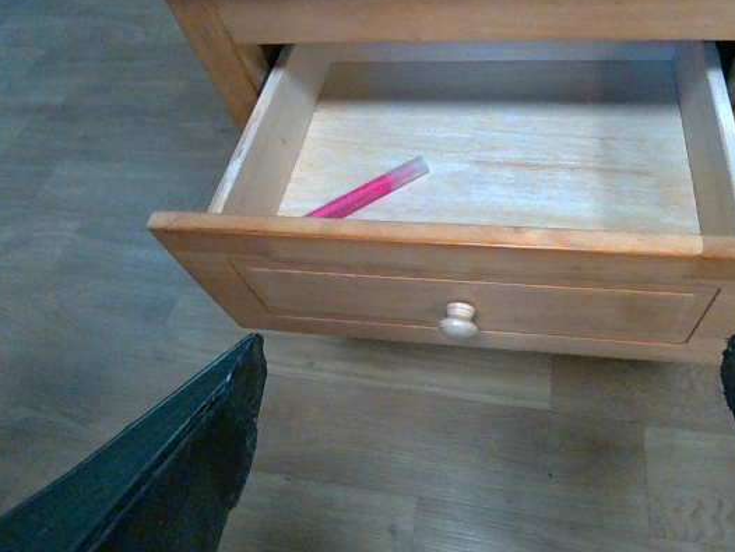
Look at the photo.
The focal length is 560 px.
Can you tell me the distance from the gripper's fingers to the pink marker @ (368, 187)? Answer: 35.6 centimeters
